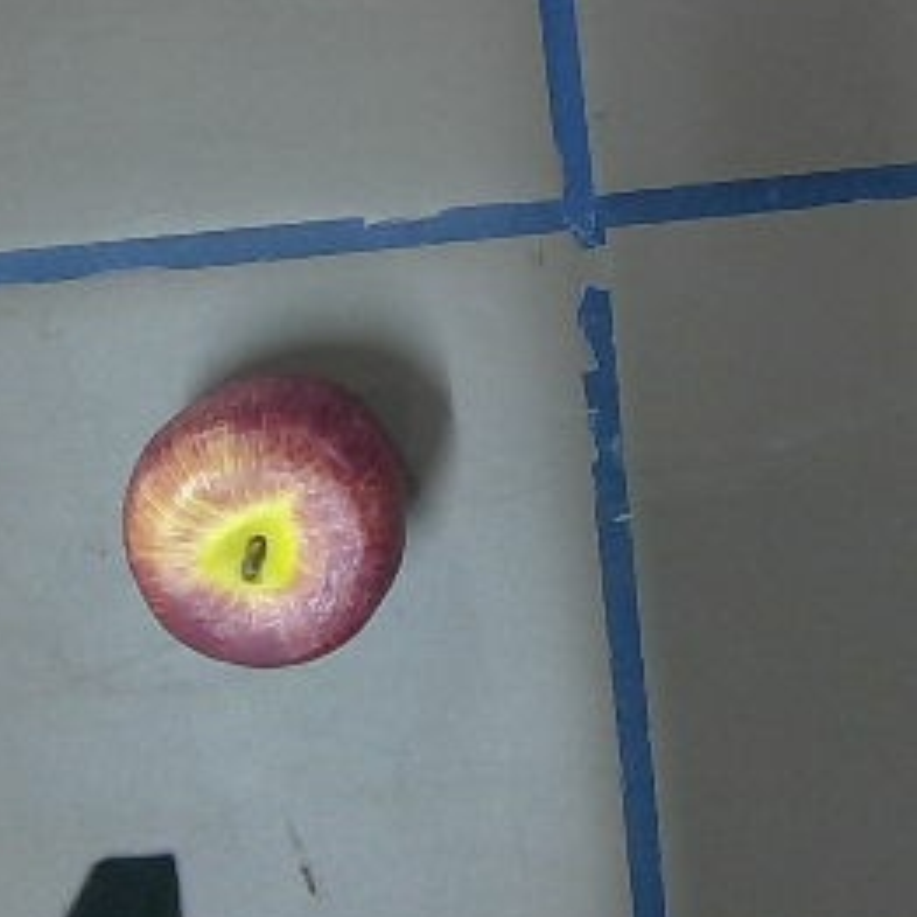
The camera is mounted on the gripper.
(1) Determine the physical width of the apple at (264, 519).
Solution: roughly 72 mm
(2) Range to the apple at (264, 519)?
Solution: roughly 416 mm
